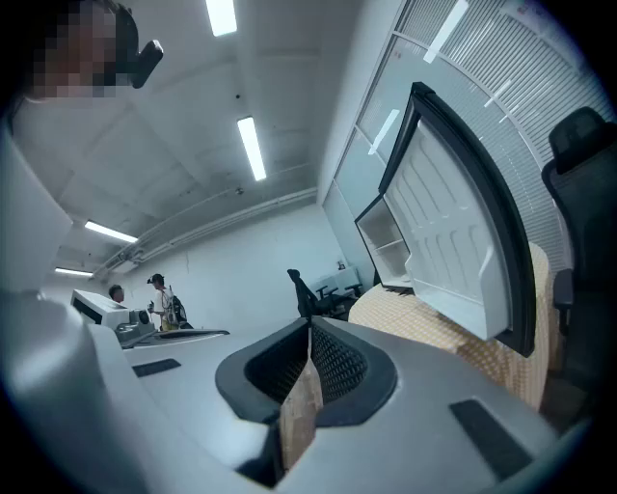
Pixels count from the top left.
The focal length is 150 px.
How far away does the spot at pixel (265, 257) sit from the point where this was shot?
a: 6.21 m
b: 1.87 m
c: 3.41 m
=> c
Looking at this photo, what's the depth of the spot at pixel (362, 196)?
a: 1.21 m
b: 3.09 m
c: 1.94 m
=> c
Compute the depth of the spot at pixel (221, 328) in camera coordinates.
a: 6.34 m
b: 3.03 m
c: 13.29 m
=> b
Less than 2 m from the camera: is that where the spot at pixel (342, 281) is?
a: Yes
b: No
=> b
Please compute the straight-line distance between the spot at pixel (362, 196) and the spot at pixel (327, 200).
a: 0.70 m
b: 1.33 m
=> b
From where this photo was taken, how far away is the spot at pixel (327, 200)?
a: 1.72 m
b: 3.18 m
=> b
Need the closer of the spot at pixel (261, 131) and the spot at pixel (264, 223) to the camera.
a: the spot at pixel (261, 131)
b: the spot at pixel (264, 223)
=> a
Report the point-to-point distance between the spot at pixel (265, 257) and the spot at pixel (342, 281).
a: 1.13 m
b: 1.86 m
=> b
